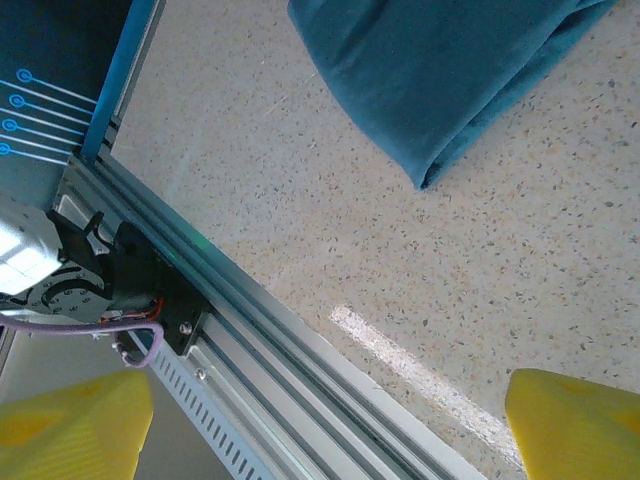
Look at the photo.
Point (485, 343) sits deeper in the scene than point (124, 375), by 17.7 centimetres.
Point (126, 203) sits deeper in the scene than point (202, 141), by 8.7 centimetres.
Point (207, 46) sits deeper in the scene than point (140, 422), by 36.6 centimetres.
Point (276, 343) is at a depth of 36.2 centimetres.
The segment joining point (124, 375) and point (207, 46) has a length of 46.2 centimetres.
